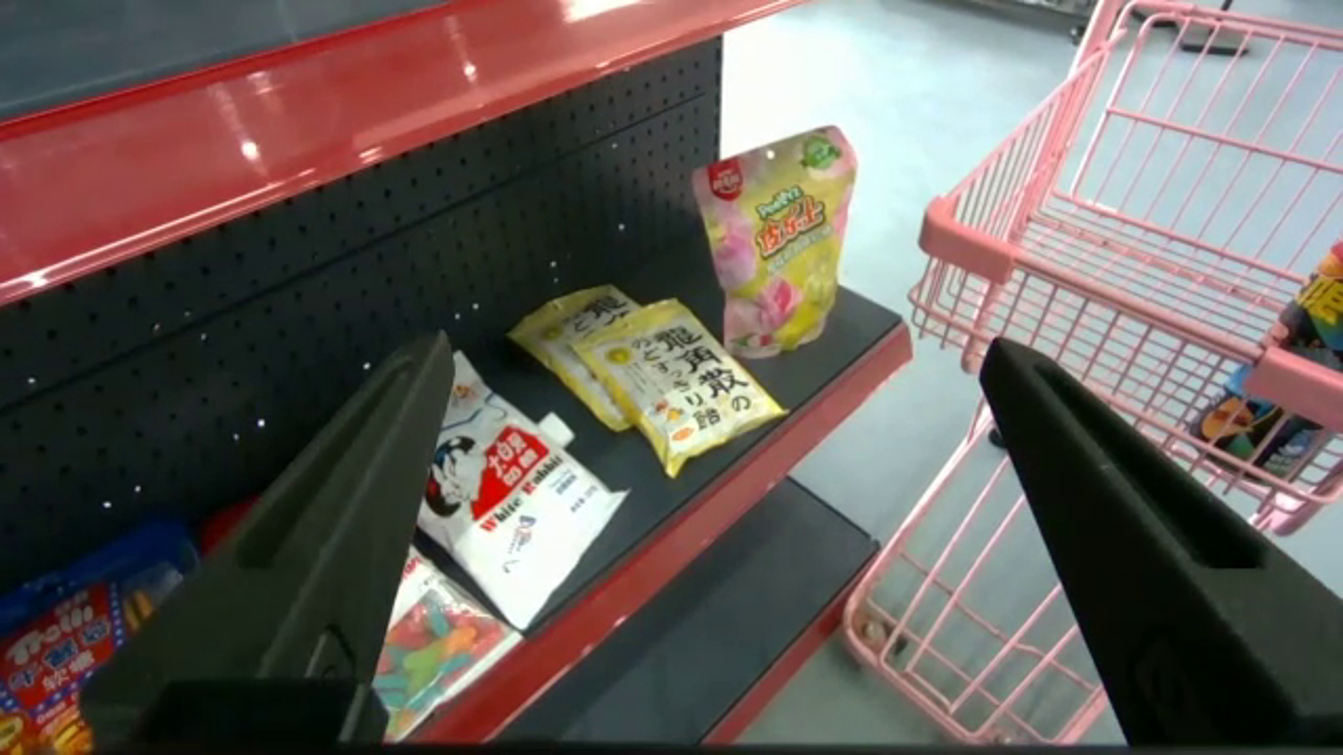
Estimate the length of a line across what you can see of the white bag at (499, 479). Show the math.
Physical span ≈ 11.6 cm
Opposite edges: (443, 546), (540, 433)
Apparent span = √((540 - 443)² + (546 - 433)²) = 149 px
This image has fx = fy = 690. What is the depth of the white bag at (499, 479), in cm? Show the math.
Distance from the camera = focal length × physical span / apparent span = 690 × 11.6 / 149 = 53.7 cm
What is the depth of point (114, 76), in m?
0.193
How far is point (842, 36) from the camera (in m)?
2.688
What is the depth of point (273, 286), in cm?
54.2
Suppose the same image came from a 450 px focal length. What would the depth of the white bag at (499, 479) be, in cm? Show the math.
Distance from the camera = focal length × physical span / apparent span = 450 × 11.6 / 149 = 35.0 cm
